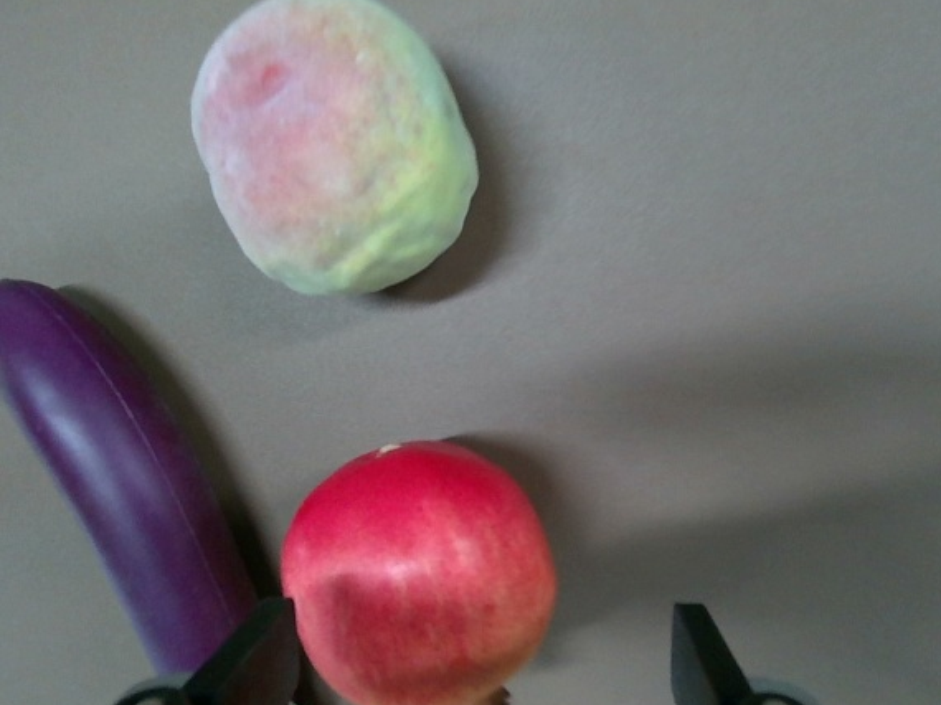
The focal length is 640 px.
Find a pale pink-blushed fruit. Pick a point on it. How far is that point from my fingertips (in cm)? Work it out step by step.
Where the fingertips would meet: at (490, 616), depth ≈ 16.4 cm
Pale pink-blushed fruit: at (332, 137), depth ≈ 14.7 cm
Forward = object depth - fingertip depth = 14.7 - 16.4 = -1.7 cm
Right of the fingertips ≈ -3.6 cm
Down from the fingertips ≈ -11.7 cm
Distance = √(forward² + right² + down²) = √((-1.7)² + (-3.6)² + (-11.7)²) = 12.4 cm
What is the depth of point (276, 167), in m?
0.149
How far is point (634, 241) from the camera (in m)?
0.205
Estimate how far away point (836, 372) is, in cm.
20.0
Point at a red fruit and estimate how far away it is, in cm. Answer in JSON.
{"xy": [420, 580], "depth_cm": 15.4}
